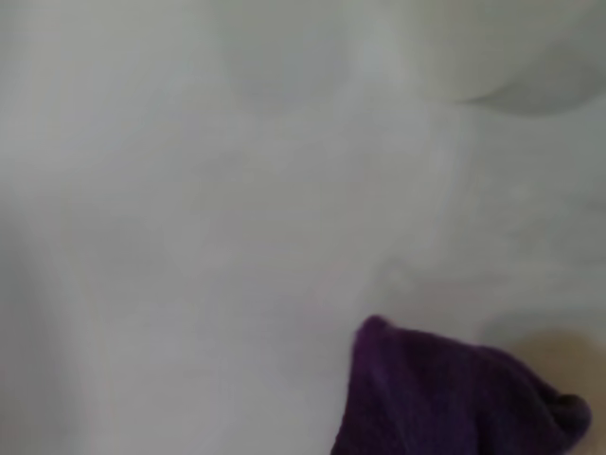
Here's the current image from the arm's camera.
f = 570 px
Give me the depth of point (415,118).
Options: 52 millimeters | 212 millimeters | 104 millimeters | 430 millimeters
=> 212 millimeters
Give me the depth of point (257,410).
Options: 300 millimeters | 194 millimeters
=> 194 millimeters
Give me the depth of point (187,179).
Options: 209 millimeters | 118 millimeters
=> 209 millimeters
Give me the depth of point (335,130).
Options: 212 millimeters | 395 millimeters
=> 212 millimeters
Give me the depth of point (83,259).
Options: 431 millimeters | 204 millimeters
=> 204 millimeters
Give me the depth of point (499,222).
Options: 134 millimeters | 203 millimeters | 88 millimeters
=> 203 millimeters
